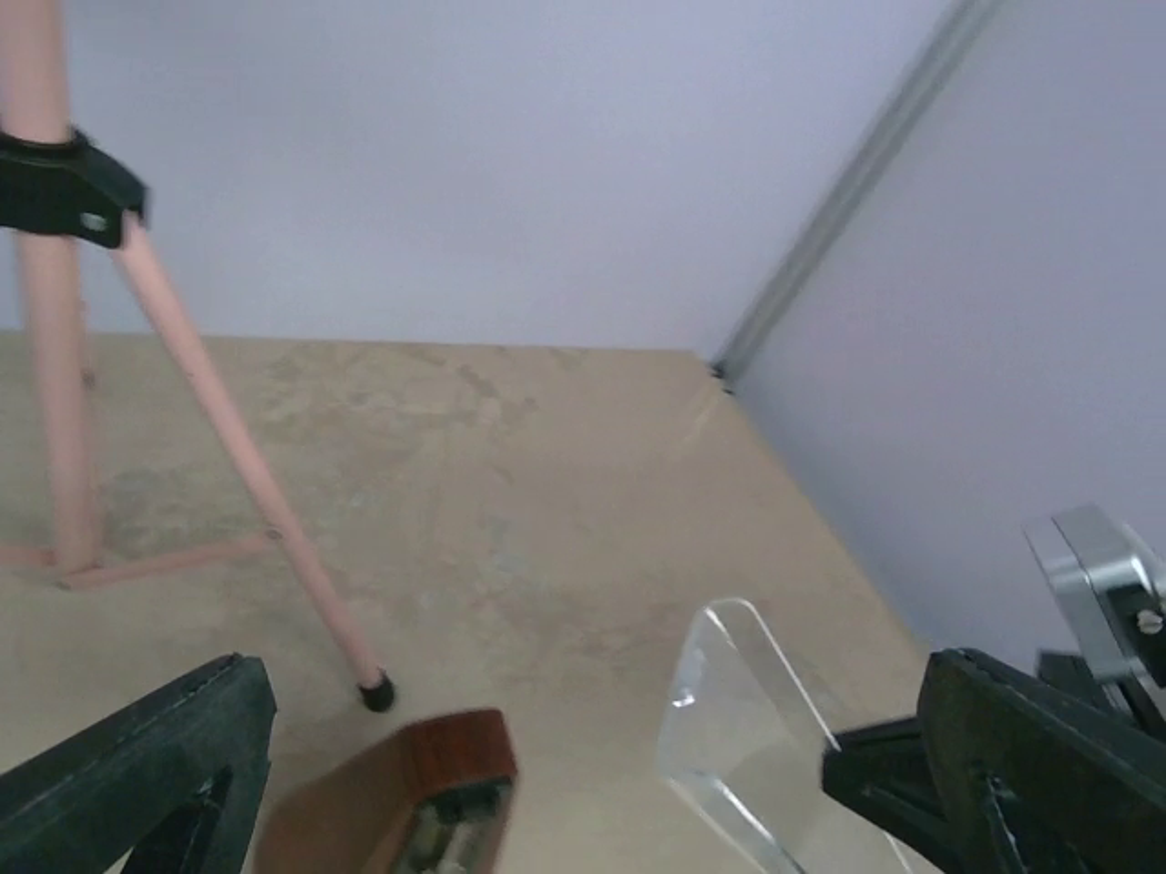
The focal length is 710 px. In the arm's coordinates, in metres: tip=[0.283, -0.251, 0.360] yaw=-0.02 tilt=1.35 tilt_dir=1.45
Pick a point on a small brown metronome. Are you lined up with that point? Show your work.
Small brown metronome: pixel (419, 805)
Going straight down, the gripper lands: below the picture
Error right in the picture: about 0.008 m
Error up in the picture: about 0.046 m
Picture right, in the arm's axes = (cos(yaw), sin(yaw)) = (cos(-0.02), sin(-0.02)) = (1.000, -0.020)
Picture up, in the arm's axes = (-sin(yaw), cos(yaw)) = (0.020, 1.000)
Move = error right * picture right + error up * picture up = 0.008 * (1.000, -0.020) + 0.046 * (0.020, 1.000) = (0.009, 0.046) m
Target = tip + move = (0.283, -0.251) + (0.009, 0.046) = (0.292, -0.205) m
Length of the move = sqrt(0.009^2 + 0.046^2) = 0.047 m
Lined up (within 0.02 m)? 0.047 >= 0.02, so no
